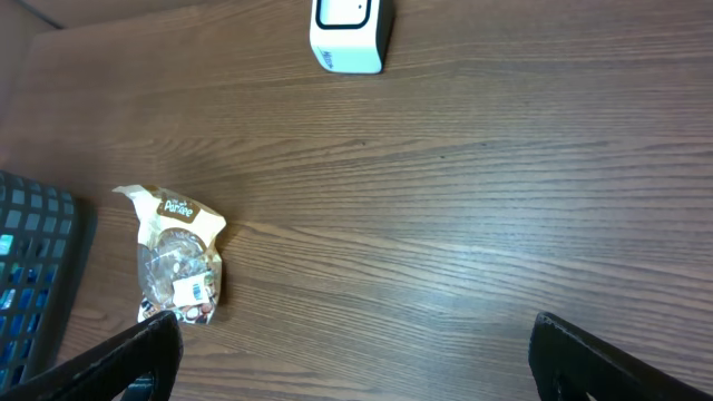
Prompt: Measure the straight-line distance from point (70,155) to point (318,231). (Unit: centimetres) Answer in JSON.
Response: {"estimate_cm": 54.8}

Prompt: what is distance of point (513,154) to the camera
(Unit: centimetres) Answer in JSON.
Response: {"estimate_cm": 39.1}

Prompt: How far back from the lens is point (390,136)? (Unit: centimetres) Answer in JSON.
Response: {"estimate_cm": 44.8}

Prompt: Is point (70,155) in excess of 47 cm from the lens? Answer in JSON.
Response: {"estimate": true}

Prompt: Which one is farther, camera-wise: point (419,117) or point (488,260)? Answer in JSON.
Response: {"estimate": "point (419,117)"}

Prompt: What's the z-distance of point (300,362) from the camera? (Unit: centimetres) Answer in JSON.
Response: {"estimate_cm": 42.4}

